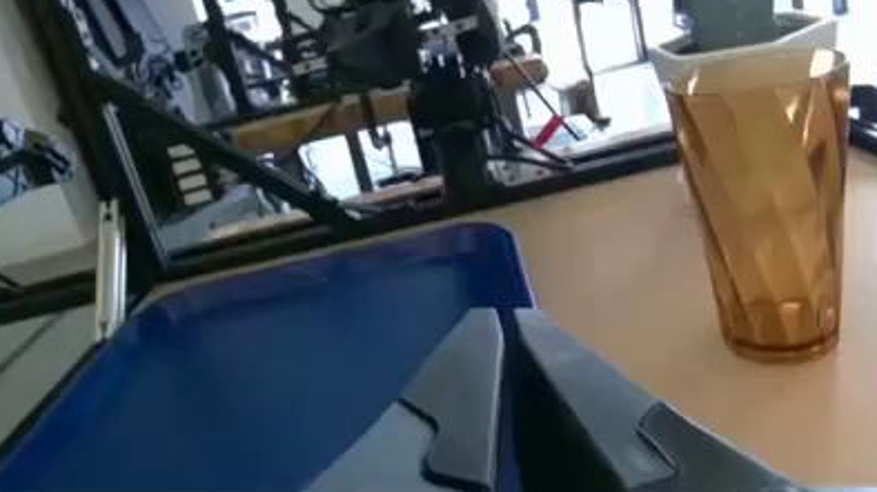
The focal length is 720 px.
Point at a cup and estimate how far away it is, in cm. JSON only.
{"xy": [755, 103], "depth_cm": 37.1}
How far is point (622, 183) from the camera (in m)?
0.776
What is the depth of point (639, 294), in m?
0.529
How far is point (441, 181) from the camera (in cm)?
85.0
